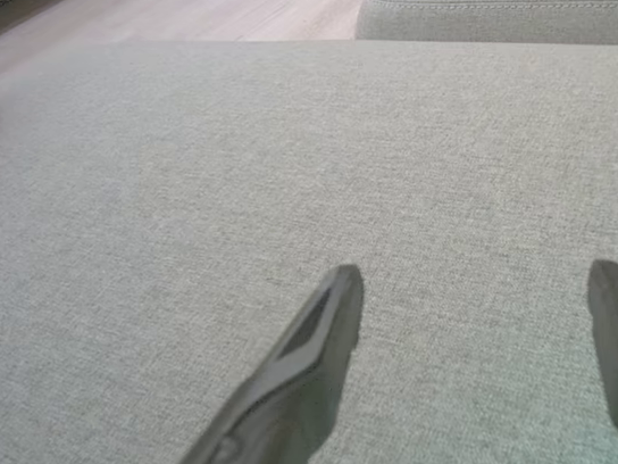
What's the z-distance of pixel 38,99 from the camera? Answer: 46.4 cm.
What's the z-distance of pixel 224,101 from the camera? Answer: 35.5 cm.
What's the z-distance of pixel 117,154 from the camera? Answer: 33.9 cm.
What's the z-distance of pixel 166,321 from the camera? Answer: 22.0 cm.
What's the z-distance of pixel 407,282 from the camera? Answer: 18.9 cm.
